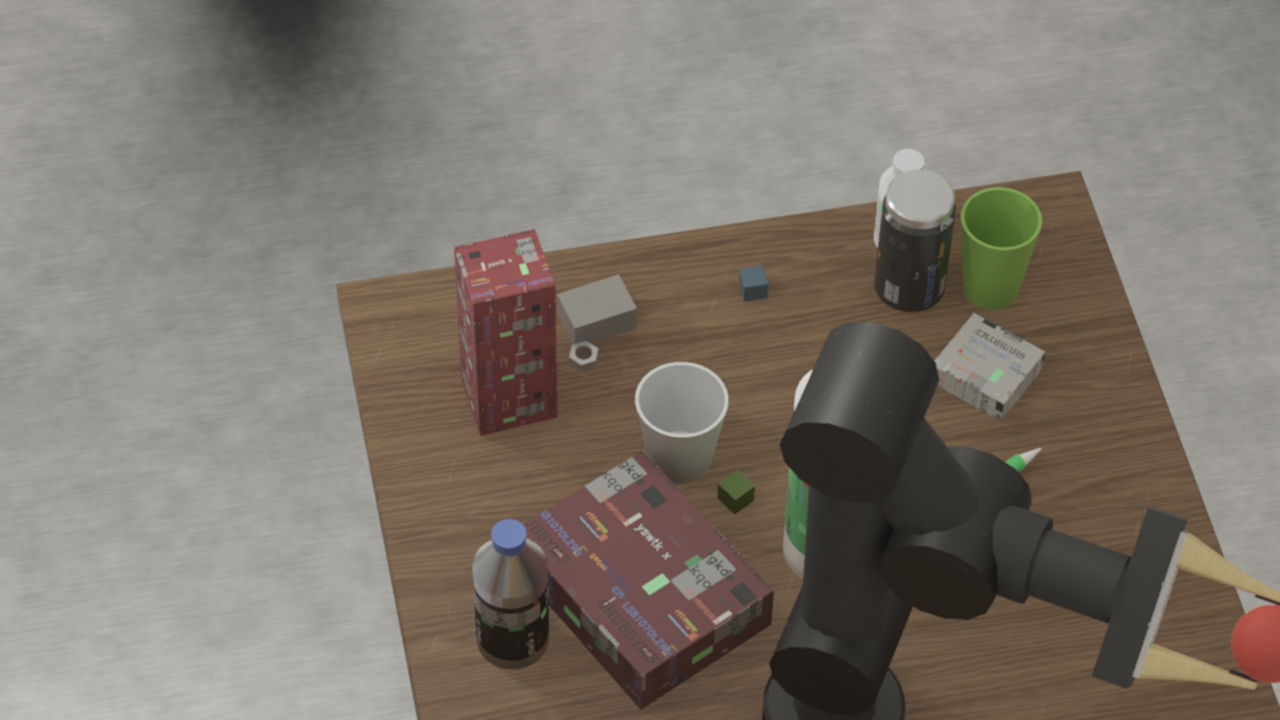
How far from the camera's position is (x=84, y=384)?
4240 millimetres

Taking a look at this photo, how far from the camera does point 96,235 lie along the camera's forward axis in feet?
14.400

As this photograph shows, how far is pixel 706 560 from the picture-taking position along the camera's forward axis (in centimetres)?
297.6

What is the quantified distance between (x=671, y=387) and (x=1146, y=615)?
0.629m

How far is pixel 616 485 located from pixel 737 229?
377mm

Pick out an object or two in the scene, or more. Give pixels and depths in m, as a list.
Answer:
- cup (997, 245): 3.232 m
- box (507, 331): 3.010 m

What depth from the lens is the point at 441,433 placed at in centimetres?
313.0

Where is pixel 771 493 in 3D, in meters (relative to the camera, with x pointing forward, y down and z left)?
(3.092, 0.126, -0.124)

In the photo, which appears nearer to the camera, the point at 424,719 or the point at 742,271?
the point at 424,719

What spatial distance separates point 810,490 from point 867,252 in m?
0.671

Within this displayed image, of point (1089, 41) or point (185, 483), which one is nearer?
point (185, 483)

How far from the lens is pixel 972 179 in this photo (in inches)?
175.74

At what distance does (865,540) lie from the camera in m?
2.648

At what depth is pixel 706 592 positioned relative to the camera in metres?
2.955

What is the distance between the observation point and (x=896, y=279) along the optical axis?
125.29 inches

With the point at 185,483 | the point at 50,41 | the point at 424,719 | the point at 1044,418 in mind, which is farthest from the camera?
the point at 50,41

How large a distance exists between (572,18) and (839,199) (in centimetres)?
49.2

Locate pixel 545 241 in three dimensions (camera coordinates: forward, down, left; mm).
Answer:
(4391, -159, 127)
